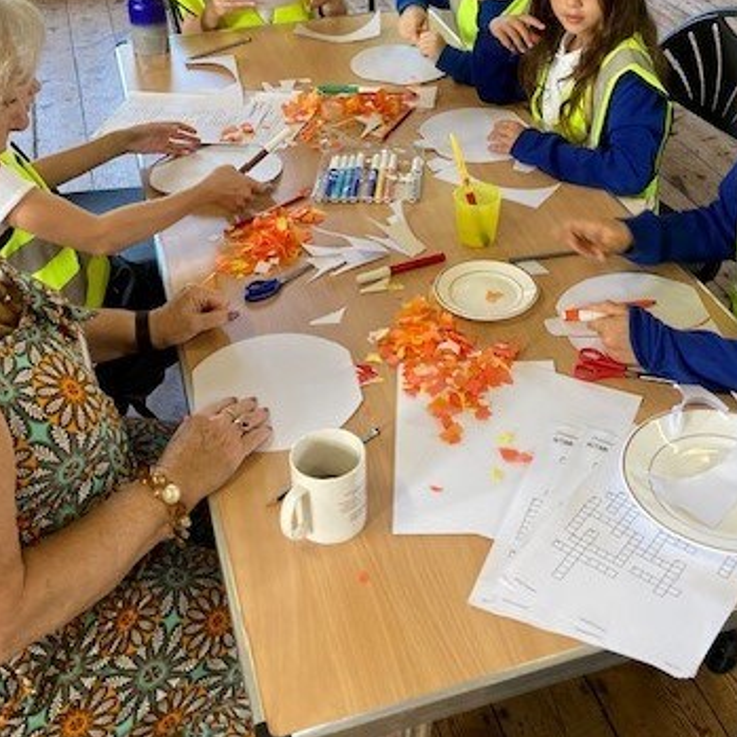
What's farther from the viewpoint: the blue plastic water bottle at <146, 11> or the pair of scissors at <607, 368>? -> the blue plastic water bottle
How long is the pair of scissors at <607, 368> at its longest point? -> 0.12 m
